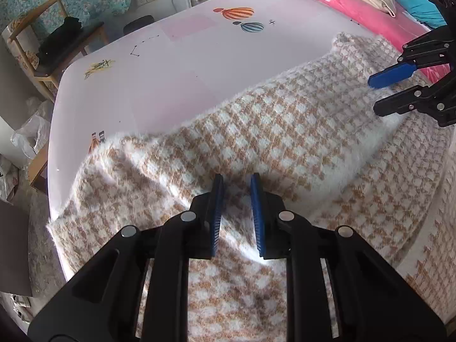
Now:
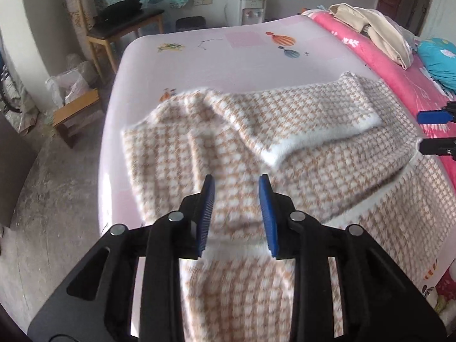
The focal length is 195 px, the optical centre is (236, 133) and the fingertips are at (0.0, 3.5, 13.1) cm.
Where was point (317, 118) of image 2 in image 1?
[322, 141]
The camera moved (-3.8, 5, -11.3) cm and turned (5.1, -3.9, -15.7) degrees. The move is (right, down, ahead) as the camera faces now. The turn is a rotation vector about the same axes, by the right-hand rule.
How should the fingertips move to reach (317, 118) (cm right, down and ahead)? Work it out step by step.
Match in image 1: (322, 141)
Lens distortion: small
Without the rotation = (322, 141) rotated by (-5.1, 3.9, 15.7) degrees = (331, 185)
Shift in y = 185 - 118 = 67 px
Pixels from centre = 185 - 133 = 52 px
Depth = (focal length · move down - pixels from centre · move ahead) / shift = (195 · 5 - 52 · (-11.3)) / 67 = (975 - (-587.6)) / 67 = 1562.6 / 67 = 23.3 cm
Right of the camera ≈ 10.3 cm
Down from the camera ≈ -2.0 cm
From the fingertips = (right, down, depth) - fingertips = (10.3, -2.0, 23.3) - (0.0, 3.5, 13.1) = (10.3, -5.5, 10.2) cm
Between the fingers? no
